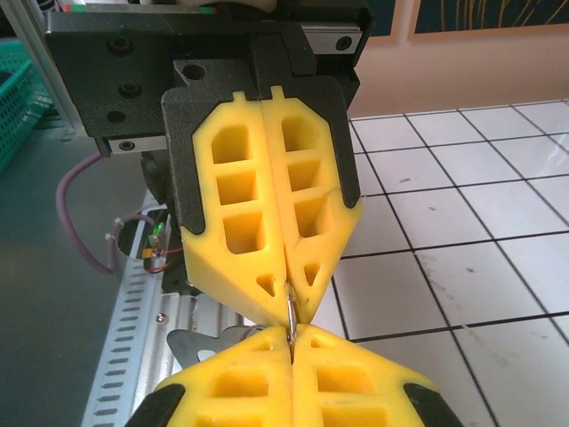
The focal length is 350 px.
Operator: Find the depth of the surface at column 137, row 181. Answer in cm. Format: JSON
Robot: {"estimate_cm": 51.8}
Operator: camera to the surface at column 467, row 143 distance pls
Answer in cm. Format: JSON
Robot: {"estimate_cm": 55.7}
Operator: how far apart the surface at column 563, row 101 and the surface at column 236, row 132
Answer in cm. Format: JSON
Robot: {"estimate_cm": 77.9}
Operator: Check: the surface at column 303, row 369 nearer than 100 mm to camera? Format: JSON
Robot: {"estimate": true}
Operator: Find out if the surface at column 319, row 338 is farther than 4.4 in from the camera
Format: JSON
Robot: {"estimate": false}
